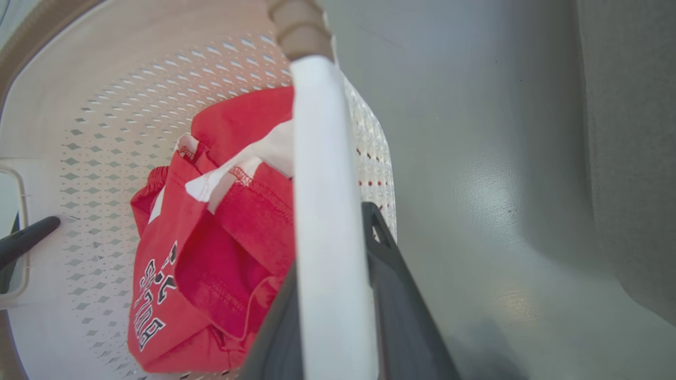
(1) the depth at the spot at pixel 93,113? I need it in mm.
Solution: Around 176 mm
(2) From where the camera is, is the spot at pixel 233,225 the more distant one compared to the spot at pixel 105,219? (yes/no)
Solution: No
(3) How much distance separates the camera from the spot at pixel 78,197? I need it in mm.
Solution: Around 194 mm
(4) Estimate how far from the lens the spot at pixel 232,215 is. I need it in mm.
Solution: Around 124 mm
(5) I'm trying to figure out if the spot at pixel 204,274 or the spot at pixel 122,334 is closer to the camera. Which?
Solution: The spot at pixel 204,274
